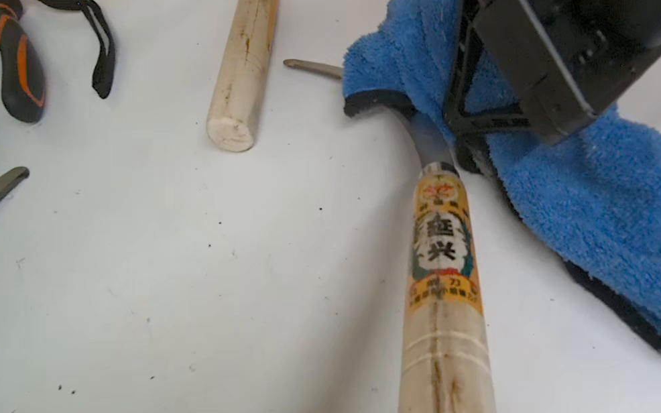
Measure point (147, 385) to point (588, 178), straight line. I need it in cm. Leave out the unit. 21.3
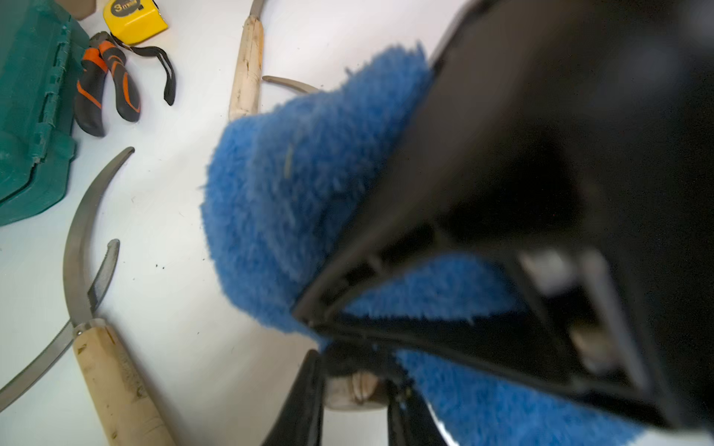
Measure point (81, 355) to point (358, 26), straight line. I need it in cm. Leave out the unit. 35.4
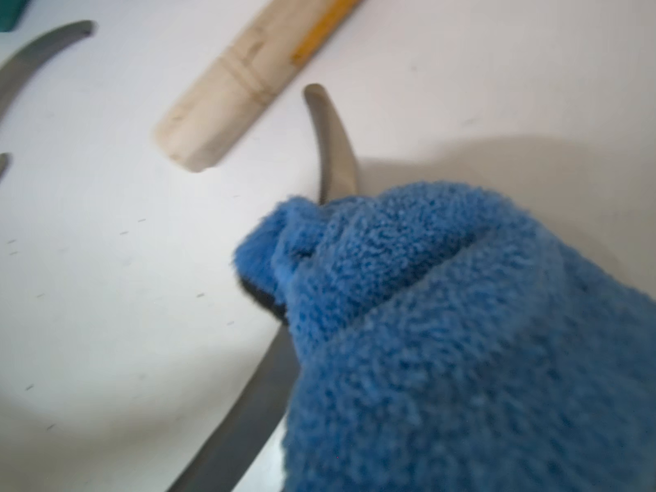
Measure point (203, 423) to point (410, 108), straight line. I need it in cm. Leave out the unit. 16.0
